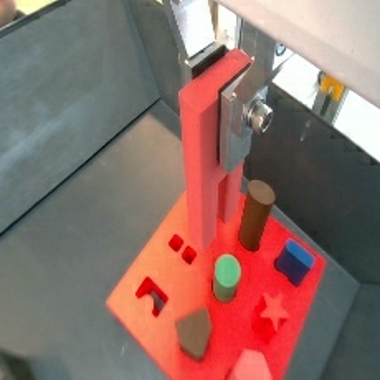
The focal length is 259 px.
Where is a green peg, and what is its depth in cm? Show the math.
Location: (227, 276)
Edge pixels: (214, 279), (240, 279)
Apparent size = 240 - 214 = 26 px
True size: about 3.3 cm
Distance = focal length * true size / apparent size = 259 * 3.3 / 26 = 32.9 cm
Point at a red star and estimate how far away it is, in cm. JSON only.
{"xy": [273, 311], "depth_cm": 30.6}
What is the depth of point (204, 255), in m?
0.388
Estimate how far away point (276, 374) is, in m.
0.324
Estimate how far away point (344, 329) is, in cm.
39.1
